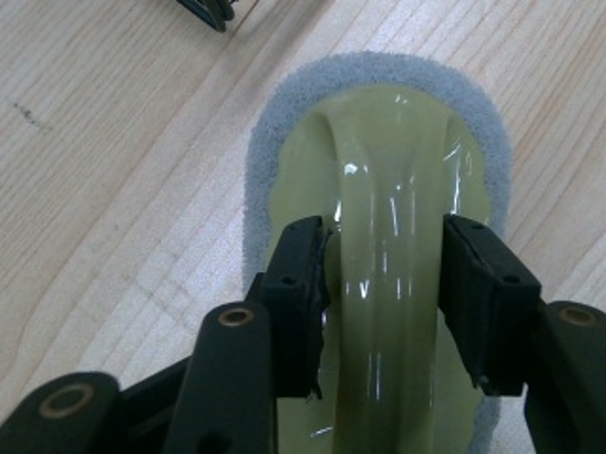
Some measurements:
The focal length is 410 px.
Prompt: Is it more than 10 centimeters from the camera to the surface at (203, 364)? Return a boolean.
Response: false

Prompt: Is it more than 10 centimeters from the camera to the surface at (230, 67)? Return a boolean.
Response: true

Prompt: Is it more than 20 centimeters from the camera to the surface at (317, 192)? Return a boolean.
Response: false

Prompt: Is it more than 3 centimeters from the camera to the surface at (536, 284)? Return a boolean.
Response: true

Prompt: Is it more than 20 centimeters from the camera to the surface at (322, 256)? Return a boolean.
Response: false

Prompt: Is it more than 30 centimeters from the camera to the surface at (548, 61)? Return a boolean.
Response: false

